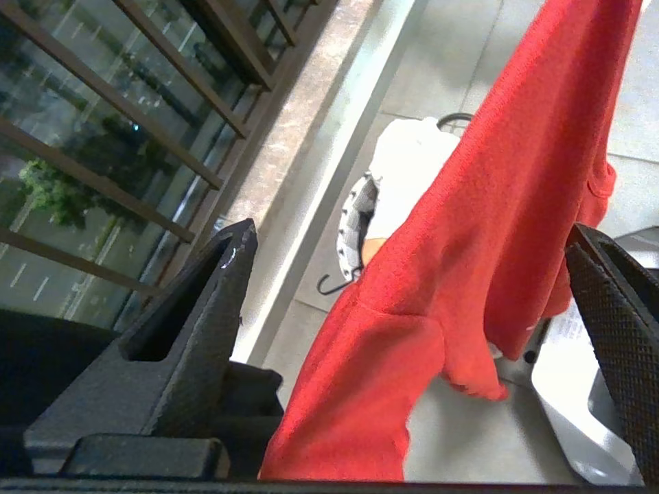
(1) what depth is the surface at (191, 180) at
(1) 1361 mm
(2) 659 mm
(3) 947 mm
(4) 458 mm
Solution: (3) 947 mm
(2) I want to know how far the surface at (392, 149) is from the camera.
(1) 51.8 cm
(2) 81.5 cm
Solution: (2) 81.5 cm
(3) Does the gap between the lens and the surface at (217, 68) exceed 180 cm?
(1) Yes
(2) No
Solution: (2) No
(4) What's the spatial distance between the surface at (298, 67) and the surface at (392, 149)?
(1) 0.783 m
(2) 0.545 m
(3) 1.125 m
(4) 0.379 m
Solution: (4) 0.379 m
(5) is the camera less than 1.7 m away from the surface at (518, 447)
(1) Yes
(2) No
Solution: (1) Yes
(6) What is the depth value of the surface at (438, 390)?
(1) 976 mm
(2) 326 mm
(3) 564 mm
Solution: (1) 976 mm
